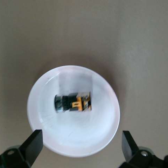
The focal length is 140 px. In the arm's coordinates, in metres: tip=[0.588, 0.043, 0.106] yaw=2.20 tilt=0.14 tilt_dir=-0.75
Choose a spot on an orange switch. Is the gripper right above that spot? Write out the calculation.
Orange switch: at (73, 102)
Going straight down, the gripper lands at: (93, 106)
Error right in the picture ~ -0.033 m
Error up in the picture ~ 0.018 m
Picture right, in the arm's axes = (cos(yaw), sin(yaw)) = (cos(2.20), sin(2.20)) = (-0.589, 0.808)
Picture up, in the arm's axes = (-sin(yaw), cos(yaw)) = (-0.808, -0.589)
Move = error right * picture right + error up * picture up = -0.033 * (-0.589, 0.808) + 0.018 * (-0.808, -0.589) = (0.005, -0.037) m
New position = tip + move = (0.588, 0.043) + (0.005, -0.037) = (0.593, 0.006) m
Length of the move = sqrt(0.005**2 + (-0.037)**2) = 0.037 m
Lined up (within 0.02 m)? 0.037 >= 0.02, so no
